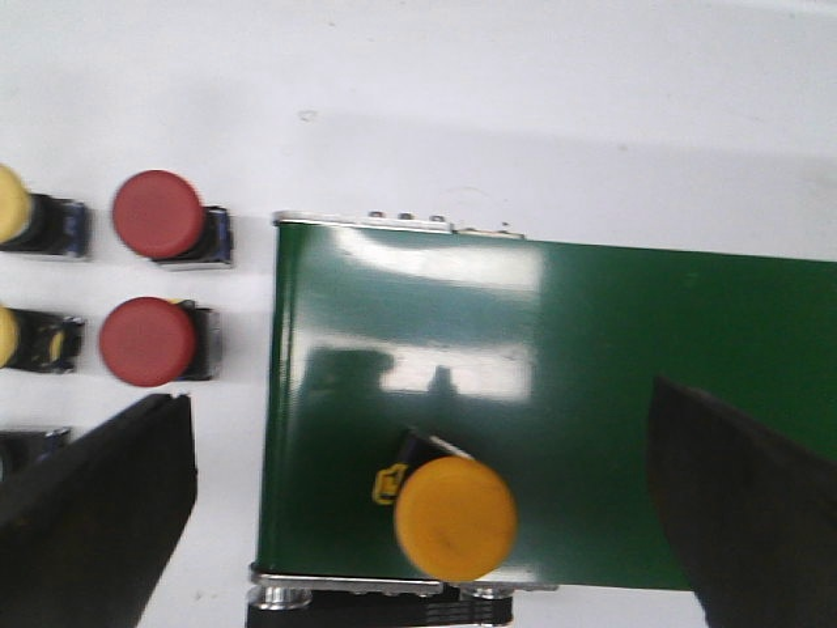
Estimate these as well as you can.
gripper centering move for the yellow button located at 454,506 = Right: 0.012 m / down: 0.064 m.
side offset from the gripper to the red button located at 147,339 = Left: 0.109 m.
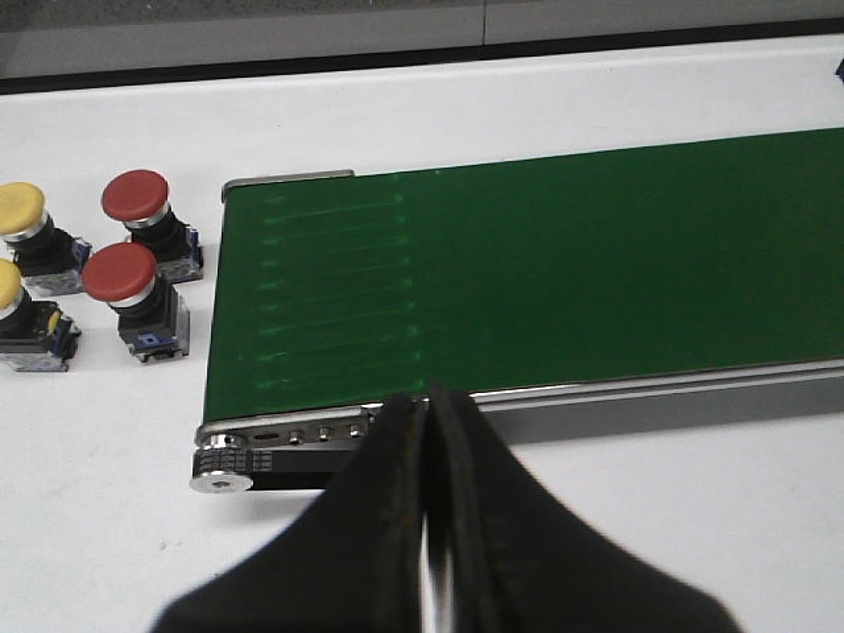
side offset from the gripper to the red button located at 136,194 = Left: 0.162 m.
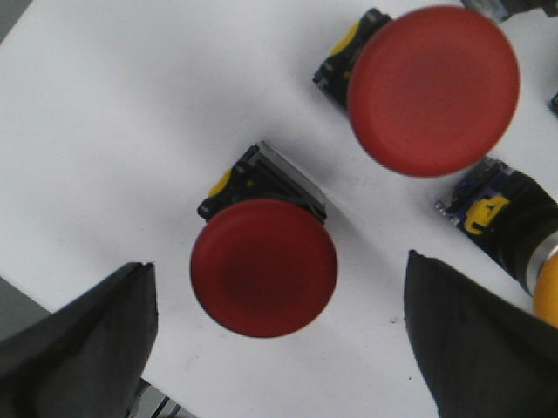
side offset from the gripper to the red button located at 432,93 = Right: 0.035 m.
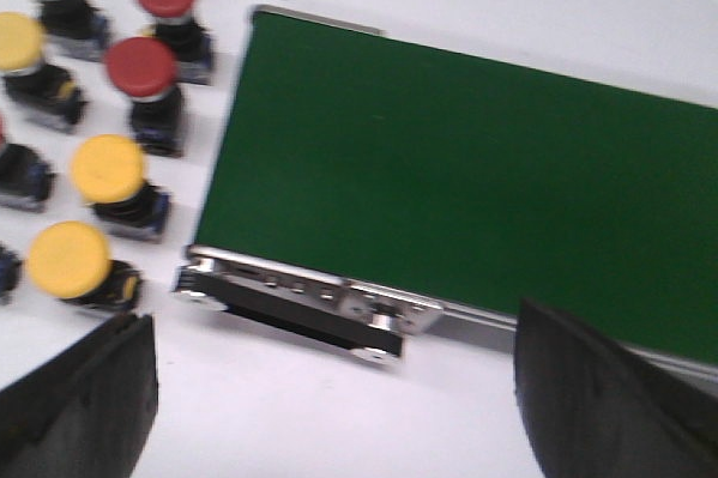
side offset from the gripper to the green conveyor belt = Right: 0.067 m.
